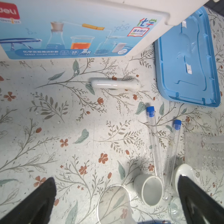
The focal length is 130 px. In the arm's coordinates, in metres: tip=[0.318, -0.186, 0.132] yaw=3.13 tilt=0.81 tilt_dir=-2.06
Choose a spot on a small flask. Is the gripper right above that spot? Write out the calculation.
Small flask: pixel (175, 208)
Going straight down, the gripper lands at: (82, 163)
Error right in the image ≈ 0.198 m
Error up in the image ≈ -0.097 m
Image right, in the arm's axes = (cos(yaw), sin(yaw)) = (cos(3.13), sin(3.13)) = (-1.000, 0.012)
Image up, in the arm's axes = (-sin(yaw), cos(yaw)) = (-0.012, -1.000)
Move = error right × image right + error up × image up = 0.198 × (-1.000, 0.012) + (-0.097) × (-0.012, -1.000) = (-0.197, 0.099) m
New position = tip + move = (0.318, -0.186) + (-0.197, 0.099) = (0.121, -0.087) m
Distance to move = √((-0.197)² + 0.099²) = 0.220 m
Lined up (within 0.02 m)? 0.220 ≥ 0.02, so no
